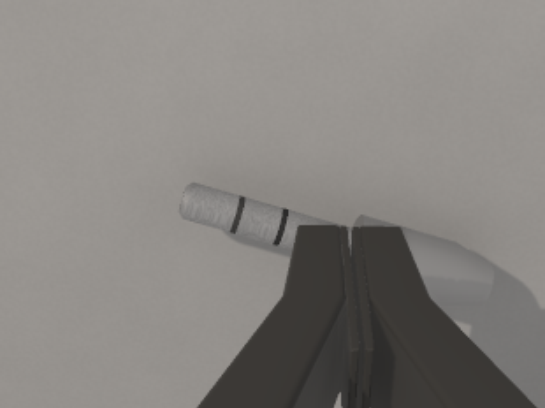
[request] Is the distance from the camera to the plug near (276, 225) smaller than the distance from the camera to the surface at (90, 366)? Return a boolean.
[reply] True
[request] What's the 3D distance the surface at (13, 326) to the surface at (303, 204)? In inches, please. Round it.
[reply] 2 inches.
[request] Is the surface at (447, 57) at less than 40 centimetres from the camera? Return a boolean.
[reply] True
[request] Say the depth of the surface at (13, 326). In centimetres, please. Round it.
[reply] 17 centimetres.
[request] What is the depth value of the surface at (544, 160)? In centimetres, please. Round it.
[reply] 16 centimetres.
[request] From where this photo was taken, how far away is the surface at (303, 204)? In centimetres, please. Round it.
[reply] 16 centimetres.
